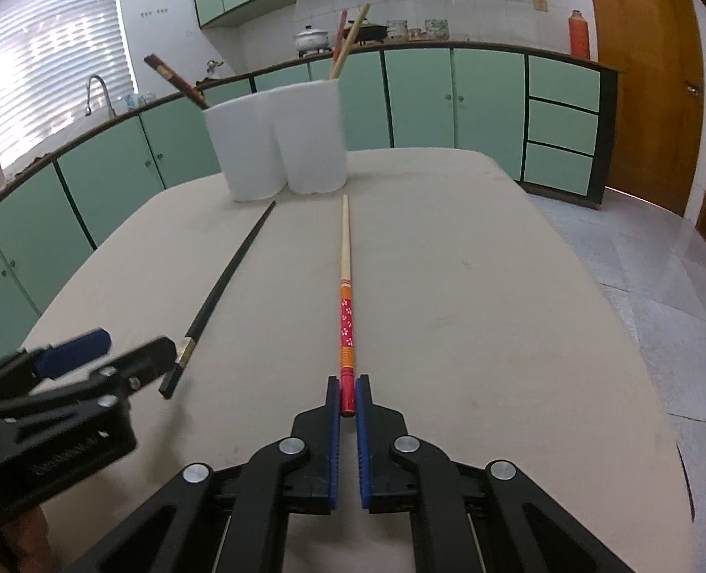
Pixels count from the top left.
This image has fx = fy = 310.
> Could you estimate how far point x=146, y=334 is from the camera? No need to be exact.
about 19 cm
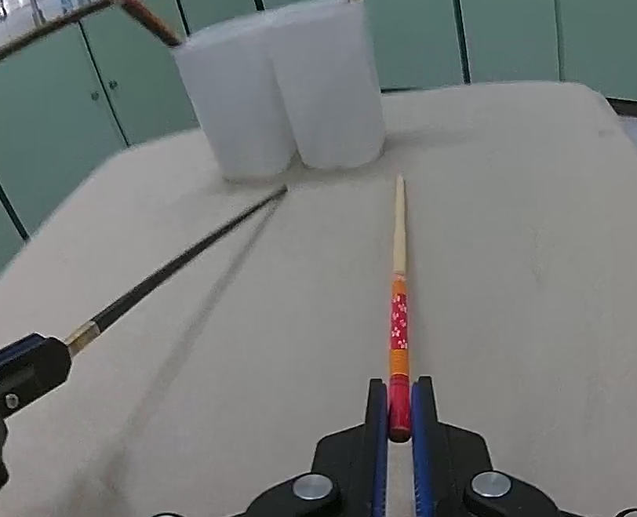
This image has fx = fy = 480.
> Could you estimate how far point x=92, y=16 is from the camera? No need to be exact.
about 137 cm
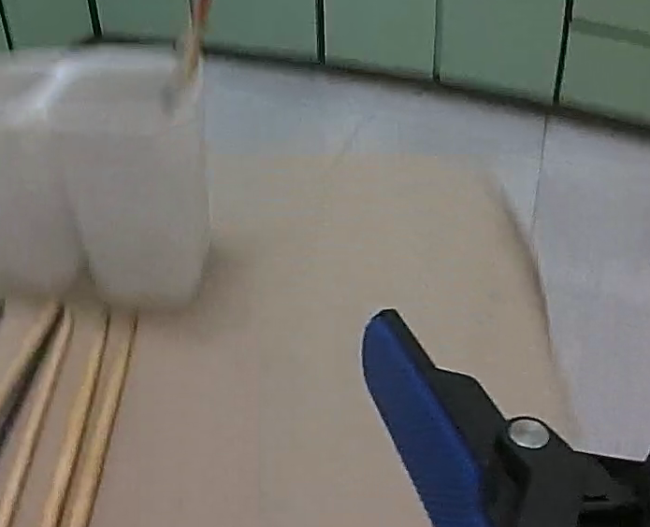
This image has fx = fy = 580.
> Could you estimate how far point x=129, y=508 is from the camera? No need to be exact.
about 22 cm
